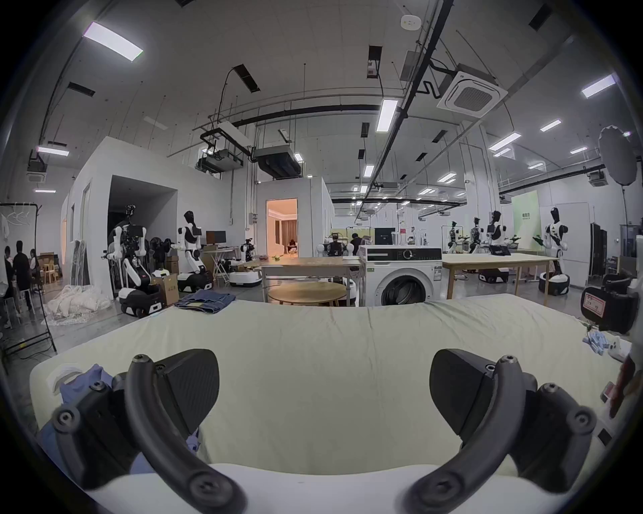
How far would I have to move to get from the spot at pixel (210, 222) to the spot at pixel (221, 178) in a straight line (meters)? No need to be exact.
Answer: 1.74
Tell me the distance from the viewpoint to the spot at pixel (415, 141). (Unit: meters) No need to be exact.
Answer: 6.59
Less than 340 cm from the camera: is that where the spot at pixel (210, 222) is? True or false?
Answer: False
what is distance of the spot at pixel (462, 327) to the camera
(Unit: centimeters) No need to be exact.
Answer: 55
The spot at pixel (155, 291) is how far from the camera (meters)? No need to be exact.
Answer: 1.94
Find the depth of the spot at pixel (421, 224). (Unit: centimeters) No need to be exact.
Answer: 725
